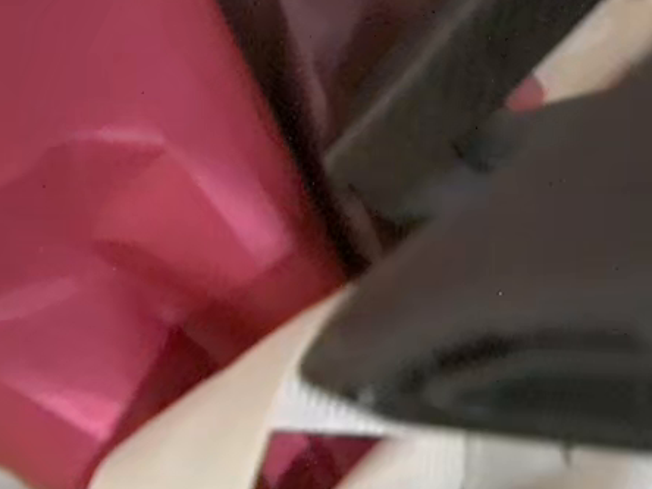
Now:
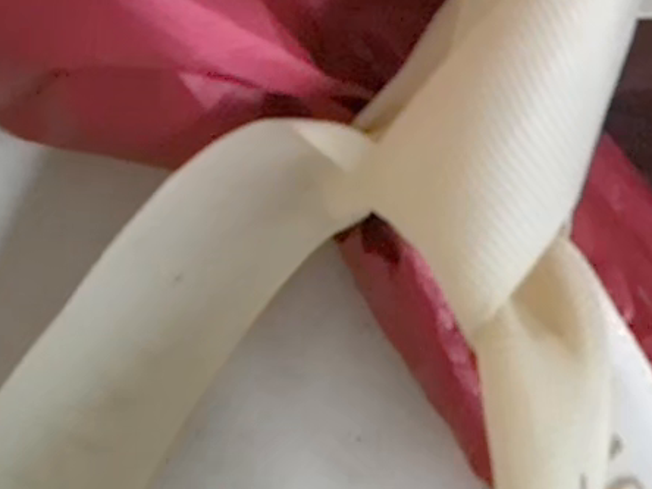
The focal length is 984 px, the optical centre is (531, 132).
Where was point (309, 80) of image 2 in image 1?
moved
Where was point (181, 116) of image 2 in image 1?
moved
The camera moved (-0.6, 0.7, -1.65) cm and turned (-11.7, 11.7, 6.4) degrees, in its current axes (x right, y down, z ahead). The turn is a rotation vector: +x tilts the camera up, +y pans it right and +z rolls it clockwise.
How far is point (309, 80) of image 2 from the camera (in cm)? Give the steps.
Same point in image 1: it moved, so can't triangulate
Depth ≈ 13.1 cm
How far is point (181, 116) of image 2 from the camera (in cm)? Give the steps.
Same point in image 1: it moved, so can't triangulate
Depth ≈ 13.1 cm
